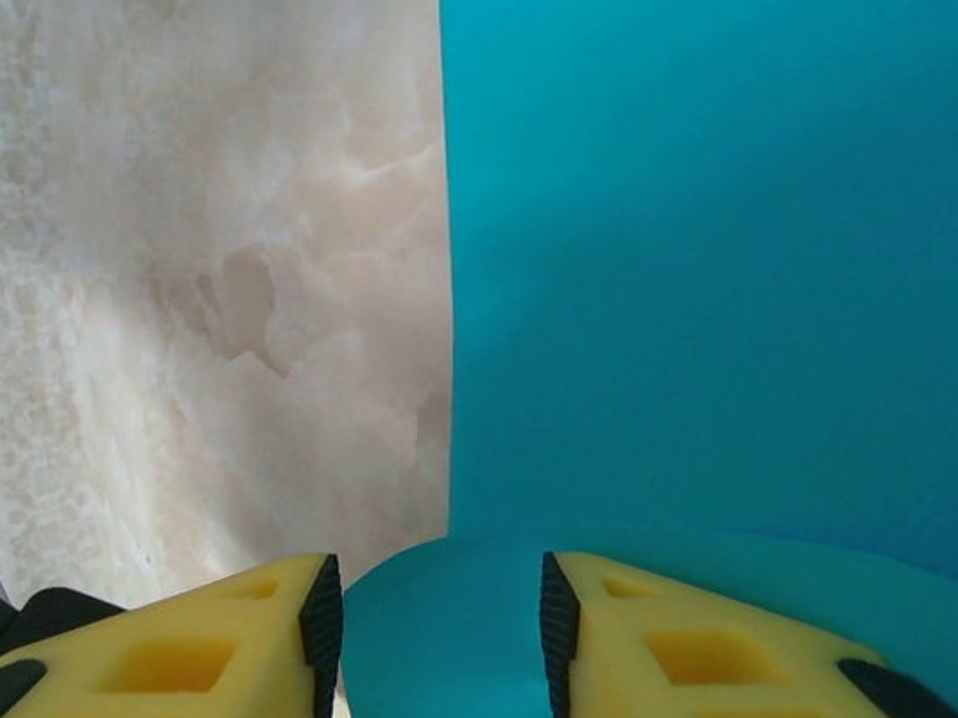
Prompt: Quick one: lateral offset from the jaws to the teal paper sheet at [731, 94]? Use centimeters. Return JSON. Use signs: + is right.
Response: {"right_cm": 3.0}

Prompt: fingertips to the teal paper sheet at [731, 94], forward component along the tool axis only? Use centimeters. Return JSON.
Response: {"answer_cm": 0.7}

